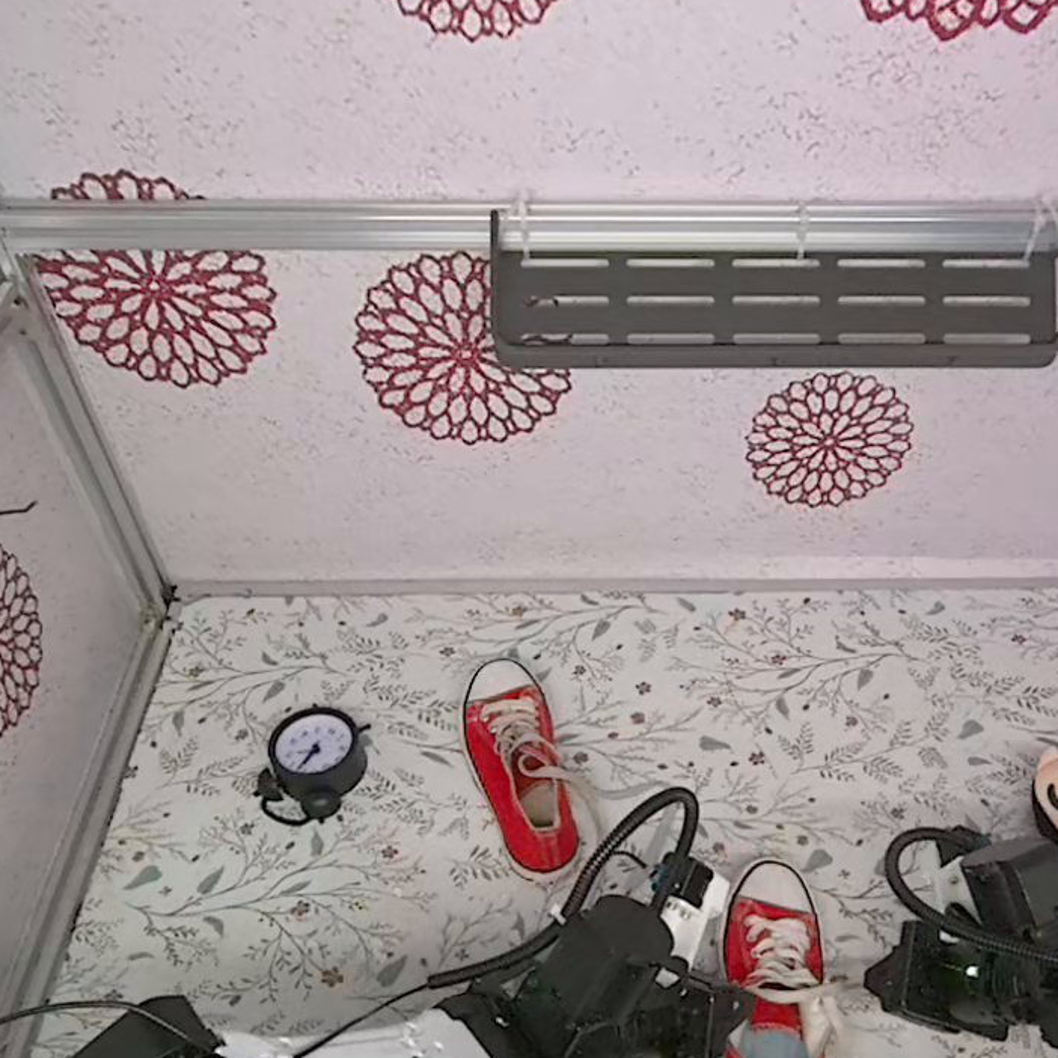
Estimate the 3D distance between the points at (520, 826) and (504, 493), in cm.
39.4
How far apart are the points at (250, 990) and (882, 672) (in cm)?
67.8
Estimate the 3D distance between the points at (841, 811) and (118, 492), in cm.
79.9
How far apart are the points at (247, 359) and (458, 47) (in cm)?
36.1
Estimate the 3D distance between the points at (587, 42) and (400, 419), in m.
0.40
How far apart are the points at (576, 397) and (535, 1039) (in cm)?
65.5
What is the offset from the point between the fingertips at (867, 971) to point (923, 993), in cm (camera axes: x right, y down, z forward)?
1.8, -1.0, -10.5
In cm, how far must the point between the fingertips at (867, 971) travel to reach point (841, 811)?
19.5
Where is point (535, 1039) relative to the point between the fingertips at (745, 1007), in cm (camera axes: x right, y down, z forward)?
-14.4, -2.7, -16.7
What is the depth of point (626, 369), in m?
1.09
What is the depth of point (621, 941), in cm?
67.4
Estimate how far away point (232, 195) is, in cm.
94.0
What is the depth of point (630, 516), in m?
1.22
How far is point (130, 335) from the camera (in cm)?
104.0
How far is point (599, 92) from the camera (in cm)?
88.2
